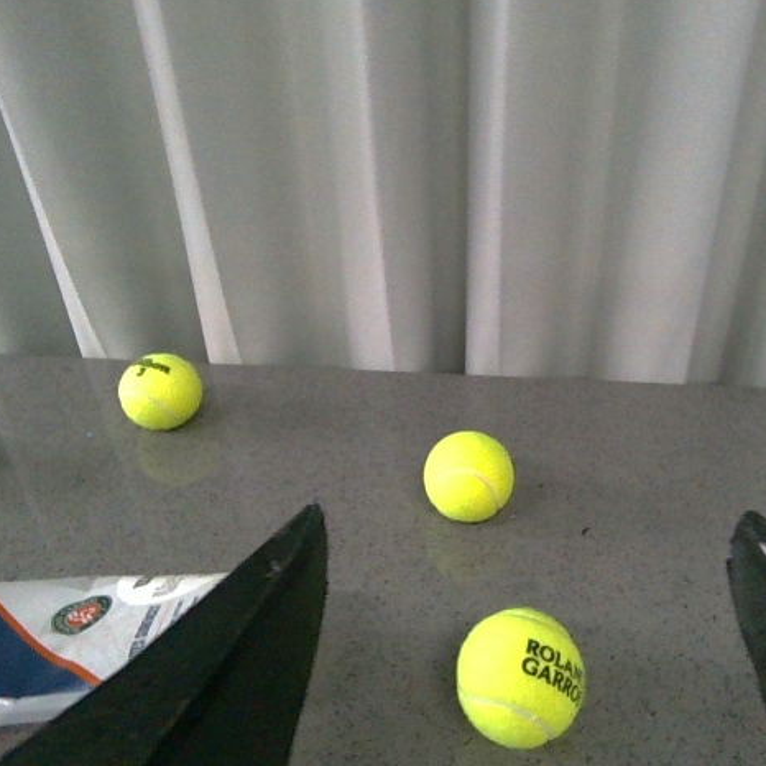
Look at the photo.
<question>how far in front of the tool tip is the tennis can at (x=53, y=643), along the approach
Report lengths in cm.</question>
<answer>15.2 centimetres</answer>
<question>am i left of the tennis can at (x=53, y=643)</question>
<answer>No</answer>
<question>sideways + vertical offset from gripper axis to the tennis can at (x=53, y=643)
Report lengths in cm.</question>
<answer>Left: 22.8 centimetres; down: 22.6 centimetres</answer>
